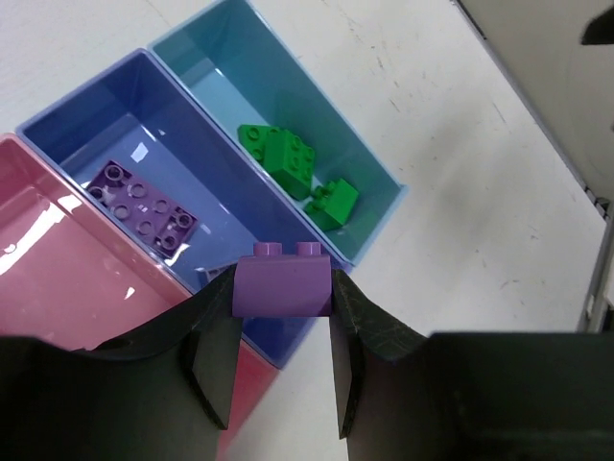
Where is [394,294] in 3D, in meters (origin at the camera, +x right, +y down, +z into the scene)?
(0.085, 0.054, 0.339)

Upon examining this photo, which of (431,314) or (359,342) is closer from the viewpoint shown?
(359,342)

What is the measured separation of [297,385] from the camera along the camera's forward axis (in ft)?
0.925

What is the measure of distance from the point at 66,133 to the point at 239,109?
125mm

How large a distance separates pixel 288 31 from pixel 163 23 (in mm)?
107

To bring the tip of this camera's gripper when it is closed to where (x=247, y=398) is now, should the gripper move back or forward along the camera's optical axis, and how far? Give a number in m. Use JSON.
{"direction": "forward", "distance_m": 0.041}

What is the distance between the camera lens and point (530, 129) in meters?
0.491

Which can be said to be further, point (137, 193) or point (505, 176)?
point (505, 176)

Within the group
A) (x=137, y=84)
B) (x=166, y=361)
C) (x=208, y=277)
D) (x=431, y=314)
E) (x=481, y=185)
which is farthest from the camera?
(x=481, y=185)

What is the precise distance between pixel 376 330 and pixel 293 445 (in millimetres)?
231

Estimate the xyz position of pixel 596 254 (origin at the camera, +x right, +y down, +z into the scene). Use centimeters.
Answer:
(41.9, 2.9, 52.7)

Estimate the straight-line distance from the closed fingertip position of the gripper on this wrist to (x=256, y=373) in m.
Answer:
0.079

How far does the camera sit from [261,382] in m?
0.193

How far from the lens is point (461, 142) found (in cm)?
41.8

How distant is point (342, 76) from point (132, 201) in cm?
22.6

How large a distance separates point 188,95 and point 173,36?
3.5cm

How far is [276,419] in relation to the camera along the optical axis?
27.0 cm

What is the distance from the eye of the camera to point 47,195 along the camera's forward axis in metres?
0.217

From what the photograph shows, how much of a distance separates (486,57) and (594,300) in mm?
354

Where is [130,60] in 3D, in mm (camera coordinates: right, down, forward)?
(-85, -88, 188)

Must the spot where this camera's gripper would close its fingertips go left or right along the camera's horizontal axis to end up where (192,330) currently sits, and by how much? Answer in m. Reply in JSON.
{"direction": "left", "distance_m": 0.019}

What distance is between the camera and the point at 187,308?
10.0 cm

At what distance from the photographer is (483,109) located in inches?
17.56

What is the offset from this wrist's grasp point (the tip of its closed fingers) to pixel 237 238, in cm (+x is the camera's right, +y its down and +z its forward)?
(-4.0, -1.3, 12.3)

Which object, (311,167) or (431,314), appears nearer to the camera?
(311,167)

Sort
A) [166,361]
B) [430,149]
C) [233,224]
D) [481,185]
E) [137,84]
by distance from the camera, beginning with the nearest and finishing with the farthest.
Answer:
1. [166,361]
2. [137,84]
3. [233,224]
4. [430,149]
5. [481,185]

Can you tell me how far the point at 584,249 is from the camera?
1.684ft
